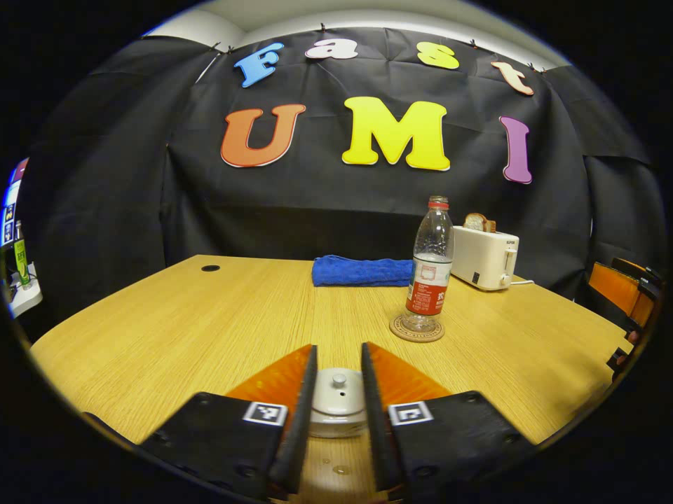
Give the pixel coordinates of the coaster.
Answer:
(417,337)

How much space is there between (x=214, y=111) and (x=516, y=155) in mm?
1139

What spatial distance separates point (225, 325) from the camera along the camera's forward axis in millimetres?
290

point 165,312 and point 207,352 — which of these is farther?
point 165,312

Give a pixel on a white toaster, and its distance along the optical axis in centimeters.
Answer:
(484, 257), 44.1 centimeters

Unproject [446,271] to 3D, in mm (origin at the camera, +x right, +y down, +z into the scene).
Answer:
(154, 31, 288)

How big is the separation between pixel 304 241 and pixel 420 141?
52.3 centimetres

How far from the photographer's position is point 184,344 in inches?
8.77

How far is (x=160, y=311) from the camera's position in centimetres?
28.9

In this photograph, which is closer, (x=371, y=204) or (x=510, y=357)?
(x=510, y=357)

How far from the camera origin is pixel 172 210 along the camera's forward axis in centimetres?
69.0

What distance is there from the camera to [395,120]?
1.954 feet

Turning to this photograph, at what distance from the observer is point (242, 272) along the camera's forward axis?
0.544 m

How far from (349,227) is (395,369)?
1.937 feet

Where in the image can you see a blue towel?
(363, 271)

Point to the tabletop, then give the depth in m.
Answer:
(191, 321), 0.283 m

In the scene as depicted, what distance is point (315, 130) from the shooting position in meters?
0.635

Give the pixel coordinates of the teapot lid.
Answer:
(338, 397)

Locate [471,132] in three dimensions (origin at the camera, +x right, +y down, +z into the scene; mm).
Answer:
(450, -462, 551)

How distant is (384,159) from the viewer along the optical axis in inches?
24.69

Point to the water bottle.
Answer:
(428, 270)

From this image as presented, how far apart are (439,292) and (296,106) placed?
31.24 inches

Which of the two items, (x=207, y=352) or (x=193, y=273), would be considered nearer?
(x=207, y=352)
